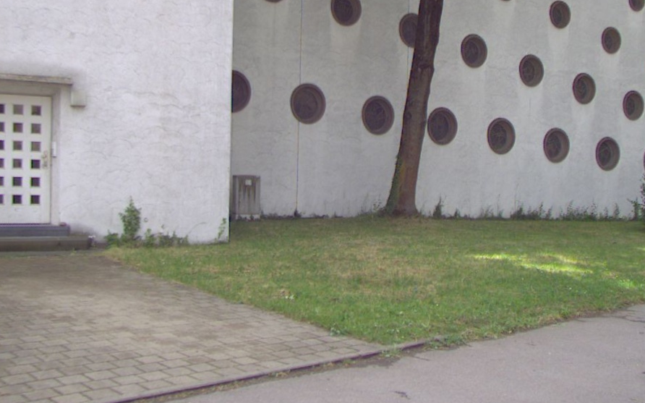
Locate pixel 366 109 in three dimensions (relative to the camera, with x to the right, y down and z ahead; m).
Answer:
(1.15, -2.32, 18.90)

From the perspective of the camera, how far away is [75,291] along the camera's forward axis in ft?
25.3

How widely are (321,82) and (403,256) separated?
811cm

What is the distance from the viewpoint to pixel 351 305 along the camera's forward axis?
742 centimetres

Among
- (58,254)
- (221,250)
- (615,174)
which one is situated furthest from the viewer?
(615,174)

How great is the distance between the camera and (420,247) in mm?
12188

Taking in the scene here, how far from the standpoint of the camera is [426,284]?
9249 mm

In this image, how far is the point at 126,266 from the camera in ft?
31.8

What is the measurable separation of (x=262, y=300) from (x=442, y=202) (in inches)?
508

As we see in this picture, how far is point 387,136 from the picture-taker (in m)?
19.1

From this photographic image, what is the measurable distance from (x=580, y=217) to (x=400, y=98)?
689 cm

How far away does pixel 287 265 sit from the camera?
10.2 meters

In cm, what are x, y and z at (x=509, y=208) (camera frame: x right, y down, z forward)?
(534, 19, 2092)

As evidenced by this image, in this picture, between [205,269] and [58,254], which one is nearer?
[205,269]

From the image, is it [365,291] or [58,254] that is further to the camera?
[58,254]

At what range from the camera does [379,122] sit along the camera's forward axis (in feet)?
62.6

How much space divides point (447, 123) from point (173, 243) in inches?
408

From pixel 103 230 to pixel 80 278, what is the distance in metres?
3.30

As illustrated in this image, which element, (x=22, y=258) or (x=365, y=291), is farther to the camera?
(x=22, y=258)

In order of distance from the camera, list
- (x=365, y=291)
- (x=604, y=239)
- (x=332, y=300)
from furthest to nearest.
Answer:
(x=604, y=239)
(x=365, y=291)
(x=332, y=300)

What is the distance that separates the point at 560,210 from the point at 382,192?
6.08 meters

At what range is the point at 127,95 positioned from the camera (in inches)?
465

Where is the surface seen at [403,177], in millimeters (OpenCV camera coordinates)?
(1917, -551, 17223)
